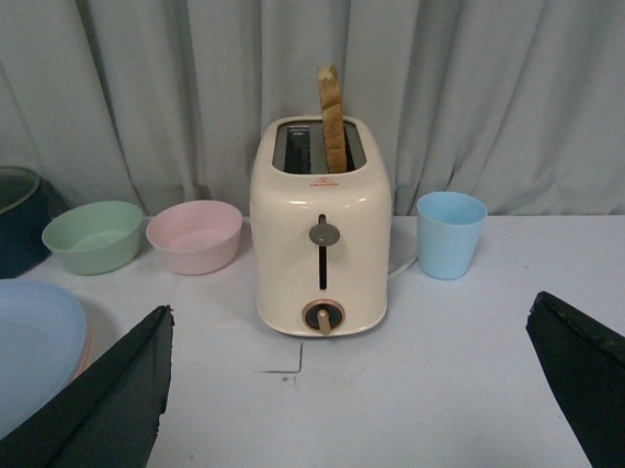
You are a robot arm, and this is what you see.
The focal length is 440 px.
Question: For a two-finger grasp, how wide is the pink bowl at (193, 235)? Use inches.
Answer: 4.5in, roughly.

Question: How wide is the blue cup, so I know how far to open the claw? Use inches.
Answer: Looks like 2.6in.

Question: closer to camera: the light blue plate or the blue cup?
Answer: The light blue plate is in front.

